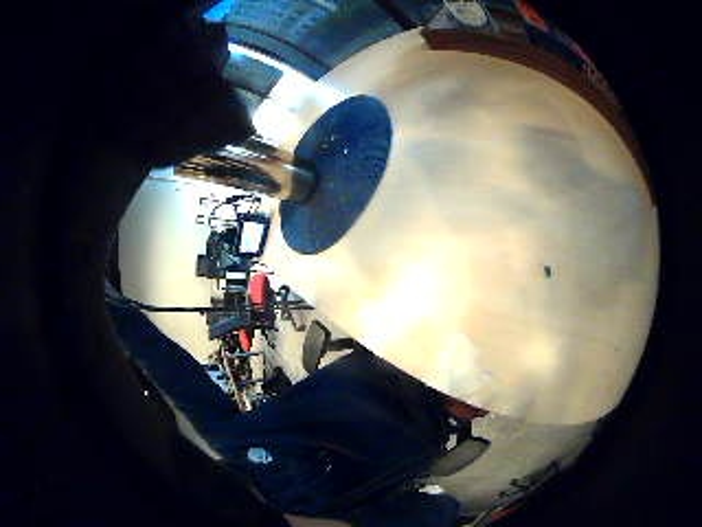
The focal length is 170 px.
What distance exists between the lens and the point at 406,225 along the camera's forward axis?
18.0 centimetres

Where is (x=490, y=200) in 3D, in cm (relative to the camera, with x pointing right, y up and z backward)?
(12.1, 3.5, -12.3)

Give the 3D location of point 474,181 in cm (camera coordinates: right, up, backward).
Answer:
(11.3, 5.5, -13.2)

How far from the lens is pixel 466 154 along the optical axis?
13.8cm

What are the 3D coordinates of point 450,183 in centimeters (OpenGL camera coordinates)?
(9.6, 5.6, -14.9)

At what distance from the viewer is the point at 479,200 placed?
0.130m

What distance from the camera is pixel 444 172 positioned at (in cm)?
15.4

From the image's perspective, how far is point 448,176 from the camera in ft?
0.494

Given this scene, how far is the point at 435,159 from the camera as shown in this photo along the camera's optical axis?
0.525 feet

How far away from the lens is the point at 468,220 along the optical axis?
136 mm

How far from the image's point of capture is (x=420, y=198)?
17.1 cm

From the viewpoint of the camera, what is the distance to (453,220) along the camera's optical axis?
14.6cm

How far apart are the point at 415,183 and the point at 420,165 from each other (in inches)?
0.84
